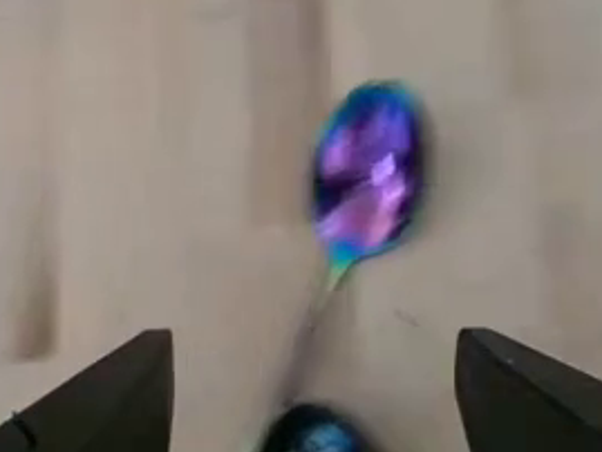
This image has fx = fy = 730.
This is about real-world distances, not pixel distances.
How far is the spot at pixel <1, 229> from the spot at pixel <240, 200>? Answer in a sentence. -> A straight line from the spot at pixel <1, 229> to the spot at pixel <240, 200> would be 87 mm long.
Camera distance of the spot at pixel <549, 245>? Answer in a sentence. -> The photo places the spot at pixel <549, 245> at a depth of 169 mm.
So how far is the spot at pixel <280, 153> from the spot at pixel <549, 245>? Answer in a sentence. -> From the spot at pixel <280, 153> to the spot at pixel <549, 245> it is 73 mm.
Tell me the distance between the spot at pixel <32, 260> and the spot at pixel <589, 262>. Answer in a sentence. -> The straight-line distance between the spot at pixel <32, 260> and the spot at pixel <589, 262> is 160 mm.
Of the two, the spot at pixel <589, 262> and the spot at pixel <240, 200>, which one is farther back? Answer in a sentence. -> From the camera's viewpoint, the farther of the spot at pixel <589, 262> and the spot at pixel <240, 200> is the spot at pixel <240, 200>.
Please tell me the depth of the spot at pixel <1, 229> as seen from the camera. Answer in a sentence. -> The depth of the spot at pixel <1, 229> is 229 mm.
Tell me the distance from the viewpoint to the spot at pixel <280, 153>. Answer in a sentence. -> The distance between the lens and the spot at pixel <280, 153> is 198 mm.
